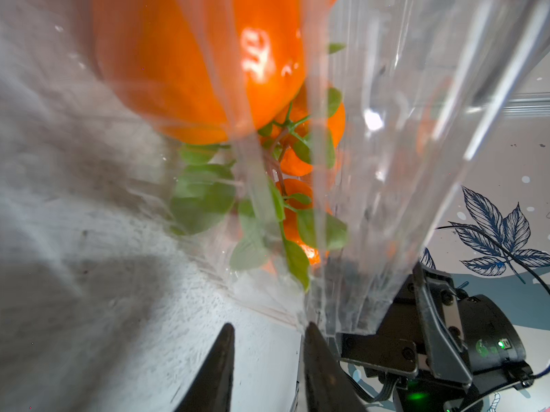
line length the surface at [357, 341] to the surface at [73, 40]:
0.225 m
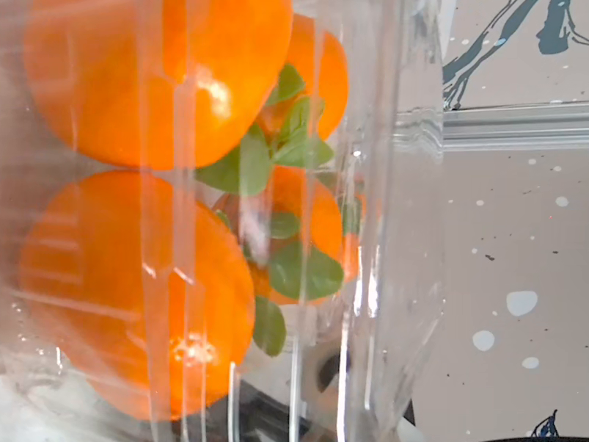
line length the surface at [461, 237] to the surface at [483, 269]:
0.049 m
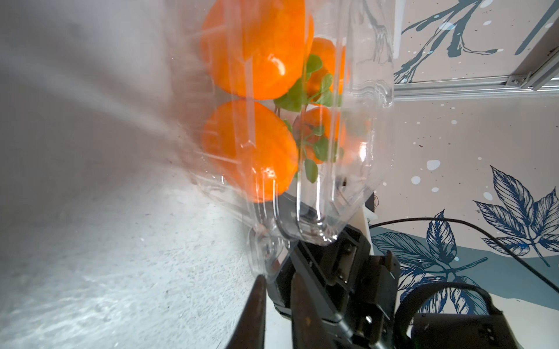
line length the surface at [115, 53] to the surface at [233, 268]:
0.167 m
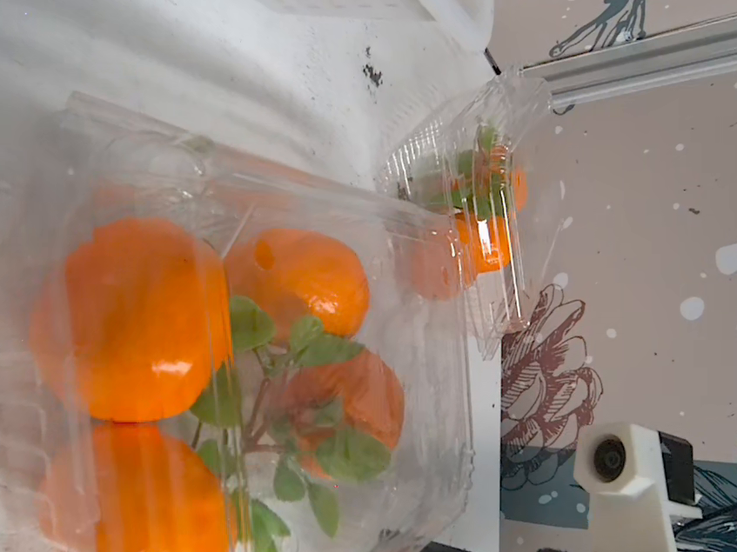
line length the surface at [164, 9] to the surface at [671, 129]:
0.628 m
